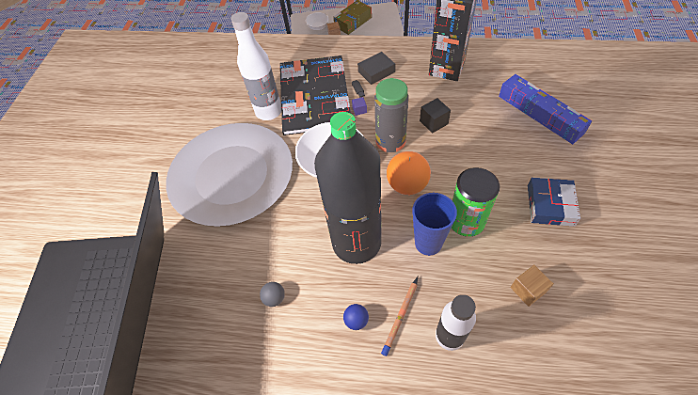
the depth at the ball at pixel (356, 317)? 66.7 cm.
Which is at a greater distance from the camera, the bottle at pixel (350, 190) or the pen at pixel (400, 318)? The pen.
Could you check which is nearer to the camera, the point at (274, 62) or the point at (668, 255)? The point at (668, 255).
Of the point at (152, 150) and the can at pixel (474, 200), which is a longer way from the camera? The point at (152, 150).
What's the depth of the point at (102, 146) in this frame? 94.0 cm.
